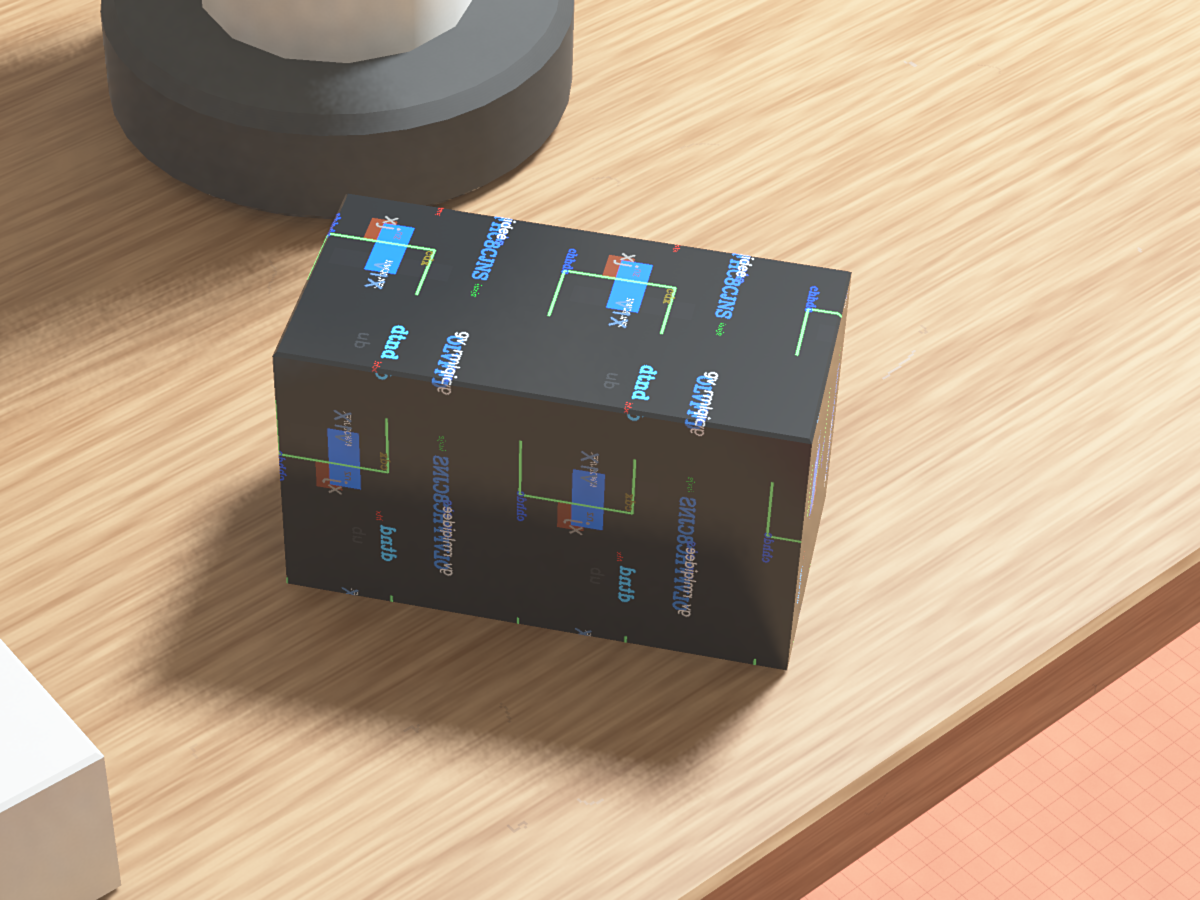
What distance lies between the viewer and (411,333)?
2.063 ft

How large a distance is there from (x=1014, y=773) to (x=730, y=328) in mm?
851

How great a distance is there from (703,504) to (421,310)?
77 millimetres

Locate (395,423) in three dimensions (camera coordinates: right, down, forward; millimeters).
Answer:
(-45, -6, 629)

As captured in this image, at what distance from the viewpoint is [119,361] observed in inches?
28.70

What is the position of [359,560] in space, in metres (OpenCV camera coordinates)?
(-0.056, 0.026, 0.661)

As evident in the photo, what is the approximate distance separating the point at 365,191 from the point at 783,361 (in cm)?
18.0

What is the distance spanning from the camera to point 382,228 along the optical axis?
656 millimetres

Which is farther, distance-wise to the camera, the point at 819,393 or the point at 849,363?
the point at 849,363

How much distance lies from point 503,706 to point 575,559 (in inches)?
1.47

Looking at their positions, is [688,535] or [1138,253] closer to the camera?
[688,535]

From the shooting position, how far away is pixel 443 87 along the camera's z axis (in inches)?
29.98

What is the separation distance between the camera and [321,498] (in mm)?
650

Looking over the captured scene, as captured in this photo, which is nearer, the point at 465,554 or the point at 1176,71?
the point at 465,554

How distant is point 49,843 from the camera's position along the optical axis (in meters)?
0.58

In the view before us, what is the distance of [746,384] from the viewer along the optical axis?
2.033 ft

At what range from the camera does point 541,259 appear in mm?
649
